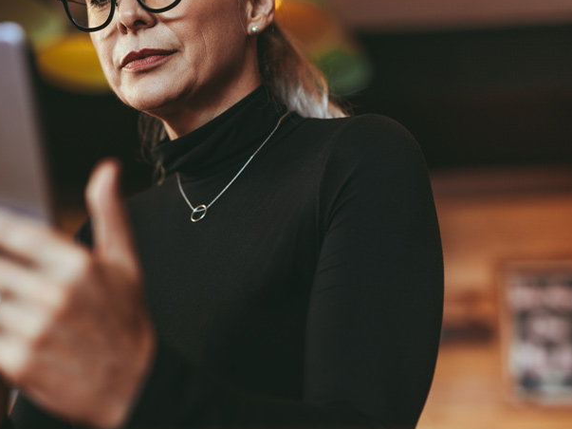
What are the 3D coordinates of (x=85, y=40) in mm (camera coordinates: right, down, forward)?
(-713, -620, 2518)

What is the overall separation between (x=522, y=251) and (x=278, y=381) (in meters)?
3.66

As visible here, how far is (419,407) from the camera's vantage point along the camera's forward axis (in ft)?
2.34

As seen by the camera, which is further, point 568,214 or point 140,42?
point 568,214

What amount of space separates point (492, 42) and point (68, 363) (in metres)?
3.72

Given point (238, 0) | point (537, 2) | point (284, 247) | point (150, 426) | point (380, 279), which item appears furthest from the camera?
point (537, 2)

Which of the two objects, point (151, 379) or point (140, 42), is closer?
point (151, 379)

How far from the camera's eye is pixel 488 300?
13.9ft

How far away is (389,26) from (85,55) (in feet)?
6.28

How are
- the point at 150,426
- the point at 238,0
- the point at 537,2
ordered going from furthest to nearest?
the point at 537,2, the point at 238,0, the point at 150,426

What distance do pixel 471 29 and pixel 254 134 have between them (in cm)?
309

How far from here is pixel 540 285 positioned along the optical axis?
418 centimetres

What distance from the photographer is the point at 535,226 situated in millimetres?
4271

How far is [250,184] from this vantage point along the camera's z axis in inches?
40.8

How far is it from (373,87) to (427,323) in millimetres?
3216

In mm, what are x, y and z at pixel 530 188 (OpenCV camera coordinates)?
(1473, -157, 4310)

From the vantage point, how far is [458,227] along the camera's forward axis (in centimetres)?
436

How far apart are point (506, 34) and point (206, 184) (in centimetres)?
314

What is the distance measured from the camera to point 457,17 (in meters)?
3.81

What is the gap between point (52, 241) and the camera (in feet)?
1.54

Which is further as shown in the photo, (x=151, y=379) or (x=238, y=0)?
(x=238, y=0)

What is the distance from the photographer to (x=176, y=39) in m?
0.99

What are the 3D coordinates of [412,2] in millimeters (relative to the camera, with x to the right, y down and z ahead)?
(651, -1094, 3668)
